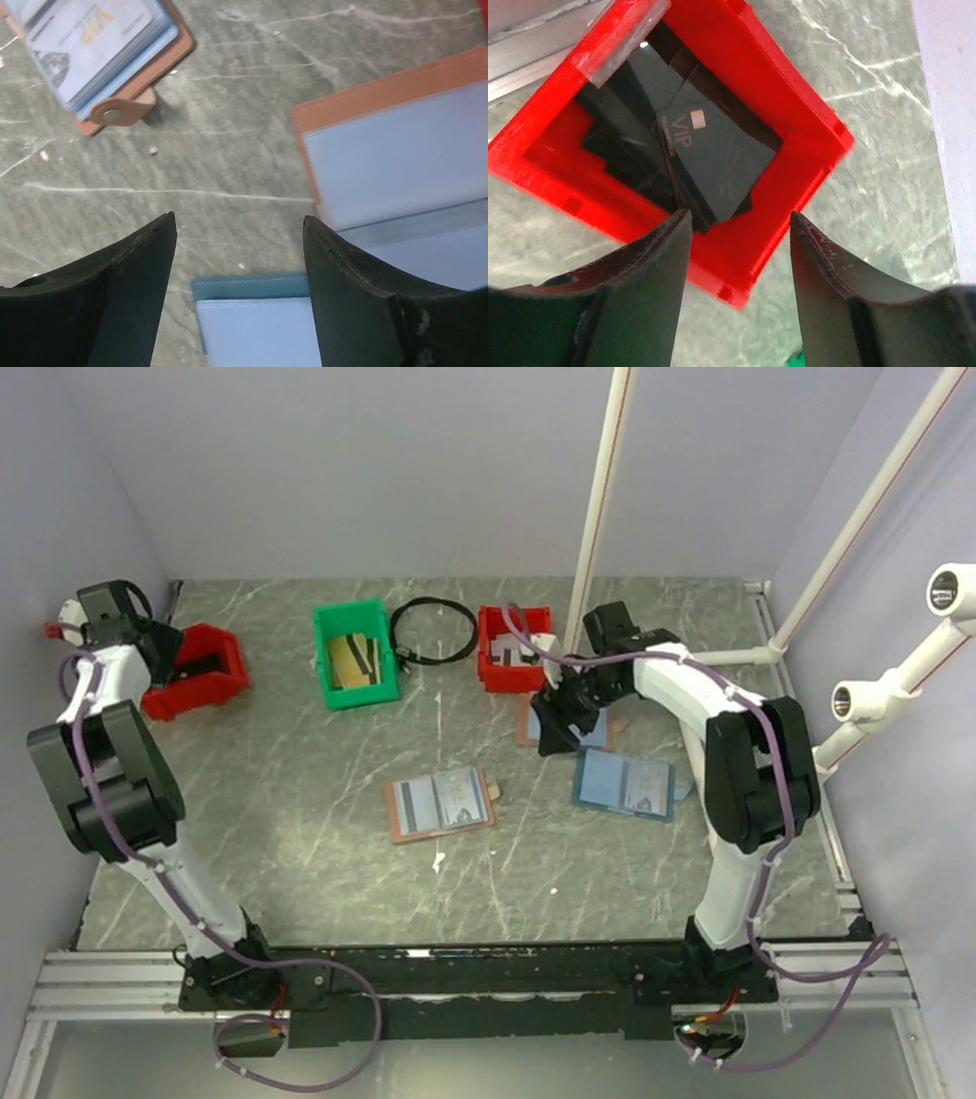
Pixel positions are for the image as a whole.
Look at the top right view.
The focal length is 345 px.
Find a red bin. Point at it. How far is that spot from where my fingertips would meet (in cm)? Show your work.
Where the fingertips would meet: at (740, 218), depth ≈ 14.9 cm
Red bin: at (792, 104), depth ≈ 19.5 cm
Ahead = object depth - fingertip depth = 19.5 - 14.9 = 4.6 cm
Right of the fingertips ≈ 2.8 cm
Down from the fingertips ≈ -5.9 cm
Total distance = sqrt(ahead^2 + right^2 + down^2) = sqrt(4.6^2 + 2.8^2 + (-5.9)^2) = 8.0 cm
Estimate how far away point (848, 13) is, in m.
0.286
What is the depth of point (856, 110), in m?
0.314
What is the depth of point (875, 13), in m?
0.301
